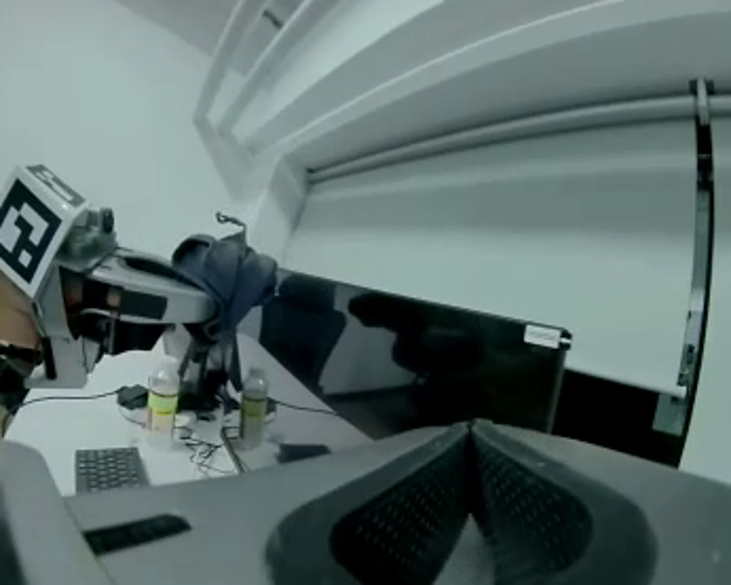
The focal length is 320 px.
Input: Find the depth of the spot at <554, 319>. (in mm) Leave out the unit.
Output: 545
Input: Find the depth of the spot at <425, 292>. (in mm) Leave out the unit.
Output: 859
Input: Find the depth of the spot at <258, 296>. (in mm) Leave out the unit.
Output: 328
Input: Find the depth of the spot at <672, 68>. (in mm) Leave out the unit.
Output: 330
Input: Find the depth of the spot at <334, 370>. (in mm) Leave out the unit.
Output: 342
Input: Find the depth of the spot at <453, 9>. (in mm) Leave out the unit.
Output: 654
